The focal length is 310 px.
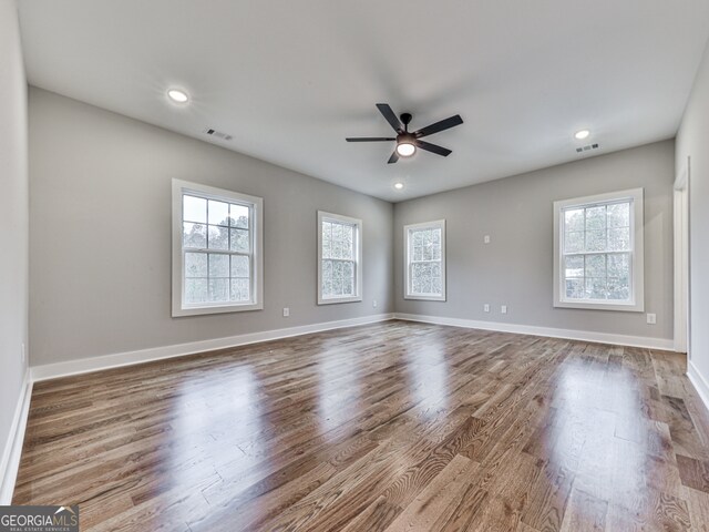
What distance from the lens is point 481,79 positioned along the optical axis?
2756 millimetres

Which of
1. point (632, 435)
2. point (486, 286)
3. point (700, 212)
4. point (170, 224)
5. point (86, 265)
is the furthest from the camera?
point (486, 286)

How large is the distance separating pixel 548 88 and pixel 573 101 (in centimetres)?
43

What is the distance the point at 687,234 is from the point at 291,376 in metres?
4.11

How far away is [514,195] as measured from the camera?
5.31m

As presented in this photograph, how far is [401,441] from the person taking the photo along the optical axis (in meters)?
1.80

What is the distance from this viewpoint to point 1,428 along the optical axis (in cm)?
133

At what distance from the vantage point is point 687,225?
3.10 meters

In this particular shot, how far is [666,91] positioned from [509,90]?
151 centimetres

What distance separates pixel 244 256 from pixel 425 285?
12.4ft

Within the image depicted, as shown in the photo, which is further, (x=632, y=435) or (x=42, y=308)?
(x=42, y=308)

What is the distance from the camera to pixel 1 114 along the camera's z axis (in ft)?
4.77

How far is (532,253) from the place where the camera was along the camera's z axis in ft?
16.7

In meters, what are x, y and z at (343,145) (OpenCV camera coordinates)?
(-0.14, -1.60, 4.12)

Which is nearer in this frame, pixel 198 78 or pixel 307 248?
pixel 198 78

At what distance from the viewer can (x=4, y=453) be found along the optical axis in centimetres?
139

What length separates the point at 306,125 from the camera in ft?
11.9

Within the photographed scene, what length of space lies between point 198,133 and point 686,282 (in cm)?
579

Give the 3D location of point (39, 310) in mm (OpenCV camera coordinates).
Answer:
(-2910, 414, 2867)

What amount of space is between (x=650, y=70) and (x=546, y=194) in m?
2.43

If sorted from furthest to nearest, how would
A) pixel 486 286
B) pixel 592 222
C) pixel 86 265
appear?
pixel 486 286 → pixel 592 222 → pixel 86 265

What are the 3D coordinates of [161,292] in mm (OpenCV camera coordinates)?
(-2261, 304, 3631)
